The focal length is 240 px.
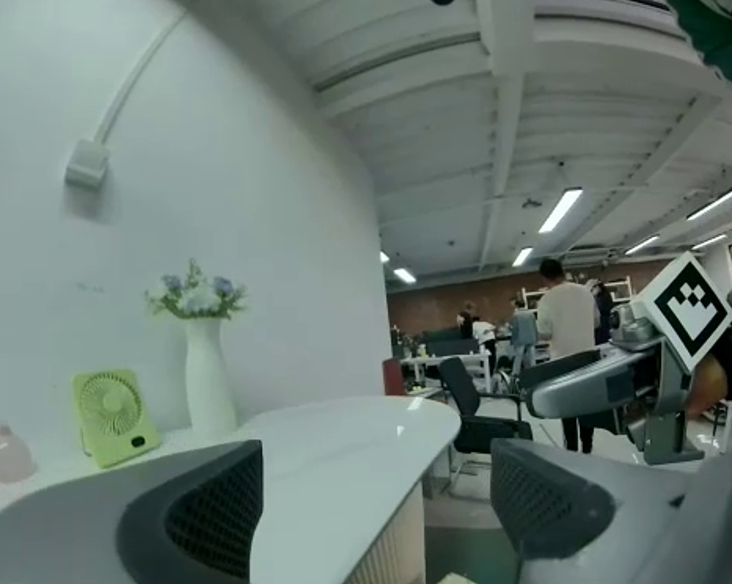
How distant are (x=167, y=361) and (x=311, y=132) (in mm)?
1386

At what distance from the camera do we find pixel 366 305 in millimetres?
1665

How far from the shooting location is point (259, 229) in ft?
2.698

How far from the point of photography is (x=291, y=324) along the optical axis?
35.26 inches

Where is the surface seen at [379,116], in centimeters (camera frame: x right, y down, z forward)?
(9.2, -140.2, 171.1)

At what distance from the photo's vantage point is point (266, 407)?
2.252 ft

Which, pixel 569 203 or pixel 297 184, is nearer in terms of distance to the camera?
pixel 297 184

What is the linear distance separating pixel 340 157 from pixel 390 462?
6.024ft

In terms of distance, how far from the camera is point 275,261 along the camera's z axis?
2.881ft

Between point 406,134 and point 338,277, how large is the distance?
150.0cm

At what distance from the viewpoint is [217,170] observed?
0.670 meters

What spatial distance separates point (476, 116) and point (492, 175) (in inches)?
33.69

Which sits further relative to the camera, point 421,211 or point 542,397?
point 421,211

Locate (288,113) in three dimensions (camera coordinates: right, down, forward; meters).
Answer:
(-0.398, -0.922, 1.073)

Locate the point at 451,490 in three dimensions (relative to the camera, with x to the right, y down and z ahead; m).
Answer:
(0.617, 1.423, 1.289)

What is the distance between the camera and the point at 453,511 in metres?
1.077

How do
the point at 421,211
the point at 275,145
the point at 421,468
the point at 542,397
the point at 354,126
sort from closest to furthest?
the point at 542,397 < the point at 421,468 < the point at 275,145 < the point at 354,126 < the point at 421,211

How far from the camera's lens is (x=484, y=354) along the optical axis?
3.346m

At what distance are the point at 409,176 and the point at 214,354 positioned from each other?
8.592 feet

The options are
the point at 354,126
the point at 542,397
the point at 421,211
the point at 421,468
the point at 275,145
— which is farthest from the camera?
the point at 421,211

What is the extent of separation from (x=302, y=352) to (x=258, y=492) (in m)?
0.898

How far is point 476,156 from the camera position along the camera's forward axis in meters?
2.172

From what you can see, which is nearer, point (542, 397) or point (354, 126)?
point (542, 397)
